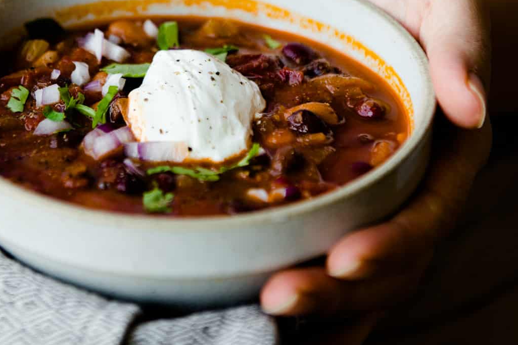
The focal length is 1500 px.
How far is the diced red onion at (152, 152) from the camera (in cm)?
46.4
